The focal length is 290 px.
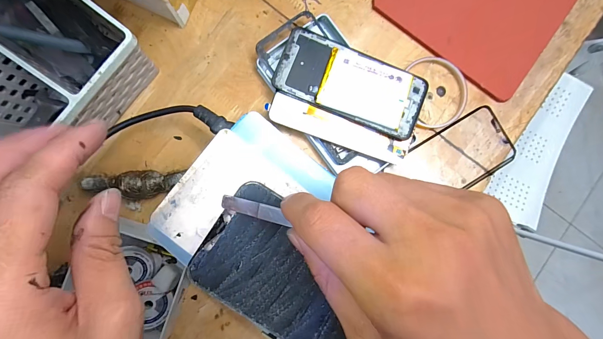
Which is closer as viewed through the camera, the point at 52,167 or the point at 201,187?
the point at 52,167

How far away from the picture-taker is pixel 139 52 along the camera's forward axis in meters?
0.271

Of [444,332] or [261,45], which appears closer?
[444,332]

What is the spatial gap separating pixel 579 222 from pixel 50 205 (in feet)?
4.808

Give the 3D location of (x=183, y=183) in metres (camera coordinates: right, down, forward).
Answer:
(-0.078, 0.009, 0.191)

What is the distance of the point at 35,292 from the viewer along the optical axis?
105 mm

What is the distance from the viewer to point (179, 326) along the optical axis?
1.033 feet

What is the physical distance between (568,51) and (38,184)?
50.4cm

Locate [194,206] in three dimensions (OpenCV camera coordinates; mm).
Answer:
(-71, 24, 192)

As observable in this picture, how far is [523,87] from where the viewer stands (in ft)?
1.143

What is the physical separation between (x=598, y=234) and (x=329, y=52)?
135.4 cm

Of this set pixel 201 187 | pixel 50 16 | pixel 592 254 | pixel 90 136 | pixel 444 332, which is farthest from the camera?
pixel 592 254

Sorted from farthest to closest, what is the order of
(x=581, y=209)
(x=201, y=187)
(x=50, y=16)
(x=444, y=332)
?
1. (x=581, y=209)
2. (x=50, y=16)
3. (x=201, y=187)
4. (x=444, y=332)

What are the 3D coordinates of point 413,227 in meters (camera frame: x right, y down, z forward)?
(0.045, 0.023, 0.117)

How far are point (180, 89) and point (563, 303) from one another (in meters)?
1.498

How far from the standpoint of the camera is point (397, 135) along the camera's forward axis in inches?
12.46

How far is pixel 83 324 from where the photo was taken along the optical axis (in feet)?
0.401

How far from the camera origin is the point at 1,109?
0.880ft

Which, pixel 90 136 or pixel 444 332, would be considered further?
pixel 90 136

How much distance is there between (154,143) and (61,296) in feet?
0.742

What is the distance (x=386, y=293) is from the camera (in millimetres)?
105

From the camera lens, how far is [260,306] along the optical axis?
0.608 ft

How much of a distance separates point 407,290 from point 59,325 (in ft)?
0.430
